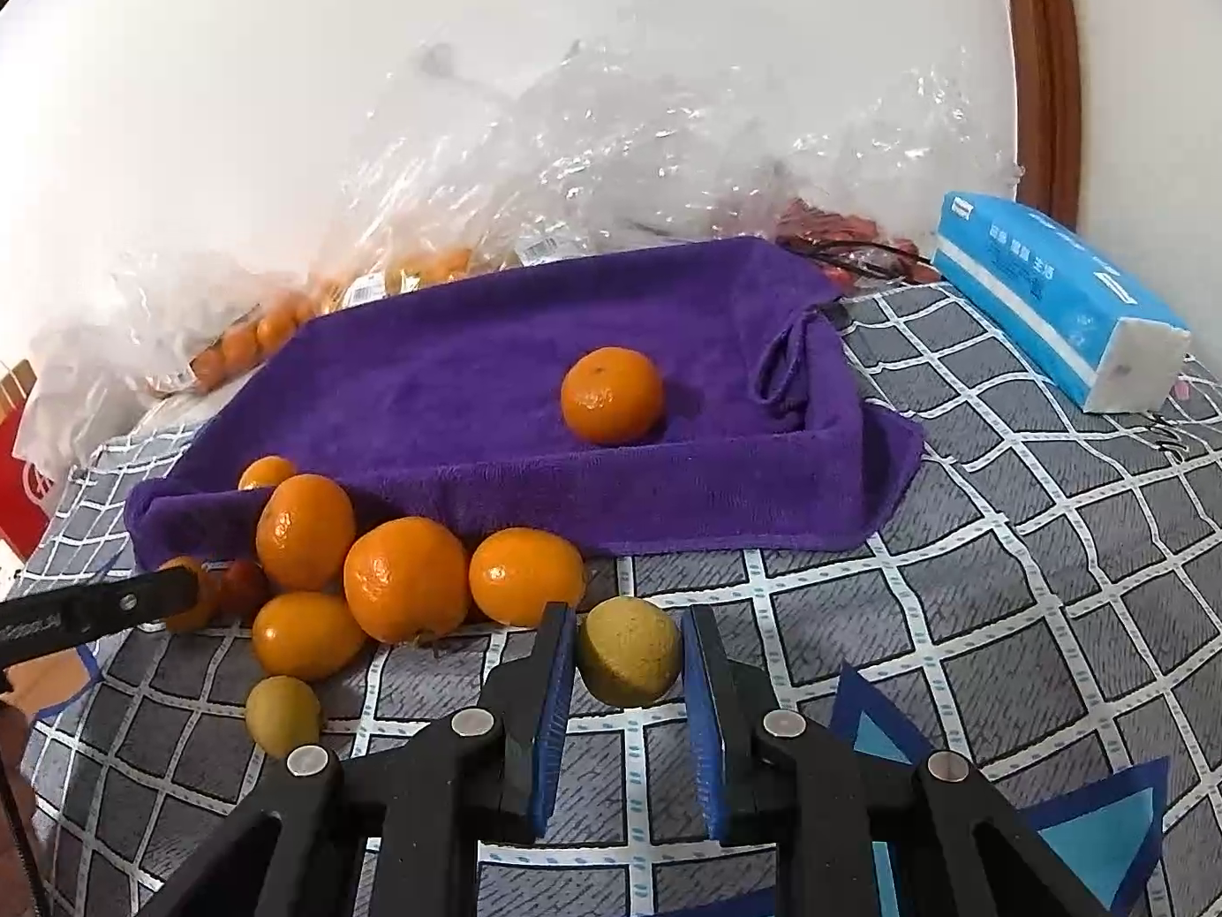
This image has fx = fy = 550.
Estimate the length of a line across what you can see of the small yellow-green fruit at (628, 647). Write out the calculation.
Real size ~ 2.4 cm
Opposite edges: (628, 597), (628, 708)
Size in the image = 708 - 597 = 111 px
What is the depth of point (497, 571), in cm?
15.5
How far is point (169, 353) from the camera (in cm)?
34.8
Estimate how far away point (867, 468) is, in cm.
17.4
